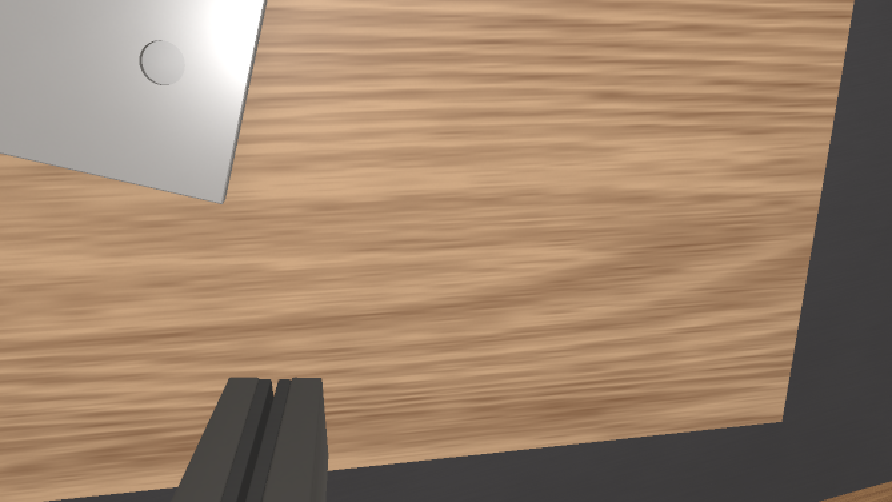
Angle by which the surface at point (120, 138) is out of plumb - 90 degrees
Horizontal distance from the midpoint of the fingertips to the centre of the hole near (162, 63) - 7.1 cm
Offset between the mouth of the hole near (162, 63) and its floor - 0.3 cm
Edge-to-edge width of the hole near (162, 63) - 1.4 cm
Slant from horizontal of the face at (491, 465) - 0 degrees
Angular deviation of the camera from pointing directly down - 21 degrees
